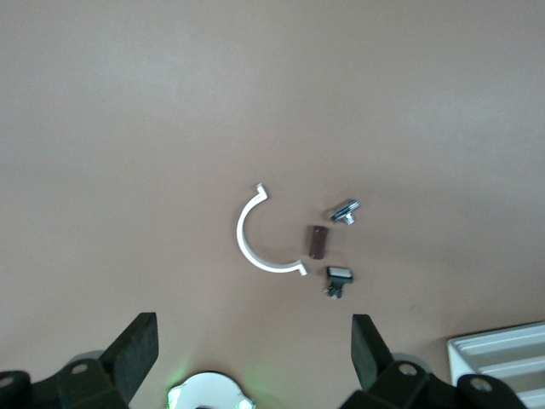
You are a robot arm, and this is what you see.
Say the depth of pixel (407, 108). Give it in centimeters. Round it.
roughly 59 cm
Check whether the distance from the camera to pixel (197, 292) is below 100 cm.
yes
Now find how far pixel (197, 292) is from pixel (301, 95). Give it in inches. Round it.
roughly 17 in
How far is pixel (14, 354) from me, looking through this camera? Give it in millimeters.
roughly 733 mm
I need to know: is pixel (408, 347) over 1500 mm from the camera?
no
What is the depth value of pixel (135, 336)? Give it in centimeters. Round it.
roughly 13 cm
